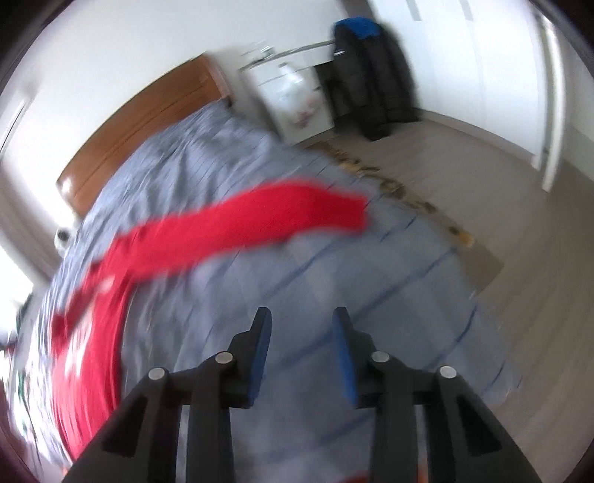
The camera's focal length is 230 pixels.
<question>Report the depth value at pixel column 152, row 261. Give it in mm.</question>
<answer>About 280 millimeters from the camera.</answer>
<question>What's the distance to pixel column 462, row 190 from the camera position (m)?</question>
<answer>Depth: 0.877 meters.</answer>
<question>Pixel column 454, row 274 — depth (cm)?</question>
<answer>The depth is 13.8 centimeters.</answer>
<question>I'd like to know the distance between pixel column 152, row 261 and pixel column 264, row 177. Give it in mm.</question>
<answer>200 millimeters</answer>
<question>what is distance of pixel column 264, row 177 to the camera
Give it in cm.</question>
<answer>It's about 29.5 centimeters away.</answer>
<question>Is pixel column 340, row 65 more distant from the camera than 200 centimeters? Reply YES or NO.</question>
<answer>NO</answer>
